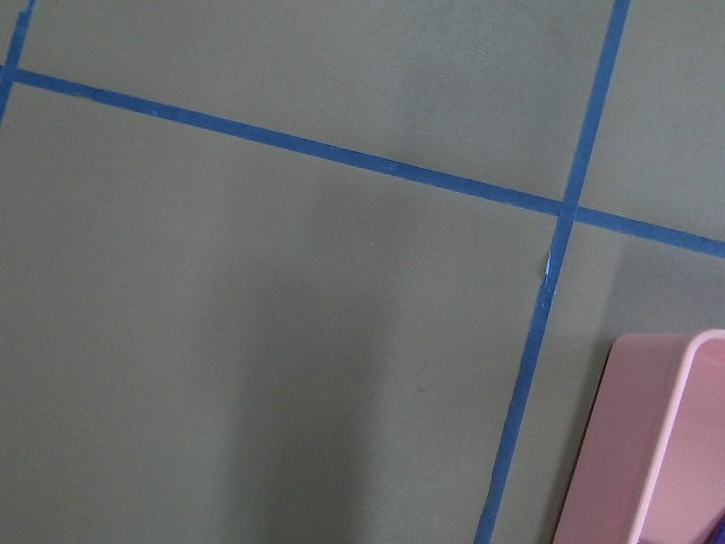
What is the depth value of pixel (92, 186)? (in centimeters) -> 36.4 centimeters
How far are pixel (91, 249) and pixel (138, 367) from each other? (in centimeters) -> 8.8 centimeters
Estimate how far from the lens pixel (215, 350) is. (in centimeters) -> 35.5 centimeters
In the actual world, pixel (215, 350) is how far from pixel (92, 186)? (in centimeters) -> 14.4 centimeters
